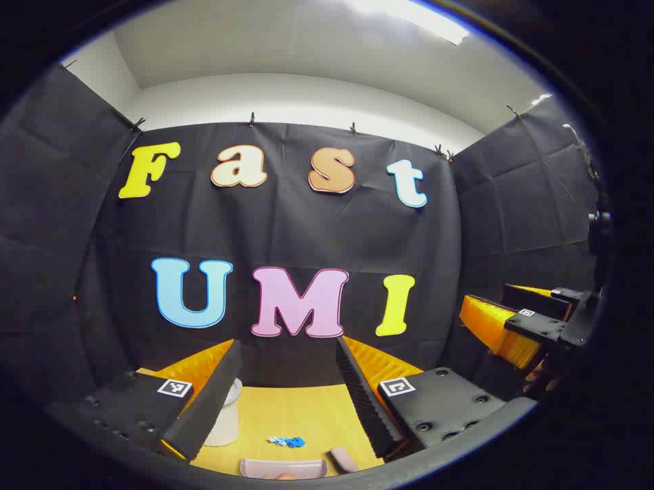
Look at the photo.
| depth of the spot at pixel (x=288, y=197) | 84cm. |
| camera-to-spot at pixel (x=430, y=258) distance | 95cm. |
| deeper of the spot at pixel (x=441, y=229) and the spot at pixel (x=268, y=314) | The spot at pixel (x=441, y=229). |
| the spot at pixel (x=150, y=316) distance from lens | 62cm. |
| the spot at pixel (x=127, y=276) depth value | 62cm. |
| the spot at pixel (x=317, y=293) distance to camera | 79cm. |
